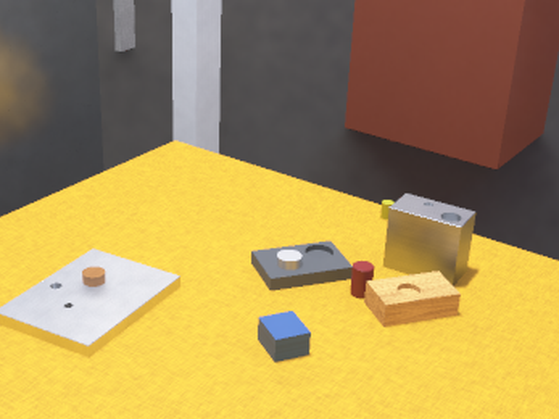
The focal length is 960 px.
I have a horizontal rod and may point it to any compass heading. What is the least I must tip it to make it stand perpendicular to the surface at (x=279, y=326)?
~89 degrees.
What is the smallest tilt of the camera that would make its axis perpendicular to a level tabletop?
~64 degrees.
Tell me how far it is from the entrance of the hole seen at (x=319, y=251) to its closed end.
~0.7 centimeters.
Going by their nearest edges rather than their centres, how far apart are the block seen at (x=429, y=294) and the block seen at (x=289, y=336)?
~9.3 centimeters.
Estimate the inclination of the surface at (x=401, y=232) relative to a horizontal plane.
~90 degrees.
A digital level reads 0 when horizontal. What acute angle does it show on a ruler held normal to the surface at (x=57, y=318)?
~90 degrees.
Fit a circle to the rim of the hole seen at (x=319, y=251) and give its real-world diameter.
~3.2 centimeters.
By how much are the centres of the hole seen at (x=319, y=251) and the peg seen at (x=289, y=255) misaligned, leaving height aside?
~4.7 centimeters.
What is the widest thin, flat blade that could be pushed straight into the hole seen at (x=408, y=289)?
~2.5 centimeters.
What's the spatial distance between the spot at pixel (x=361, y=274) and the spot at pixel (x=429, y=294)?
~7.4 centimeters.
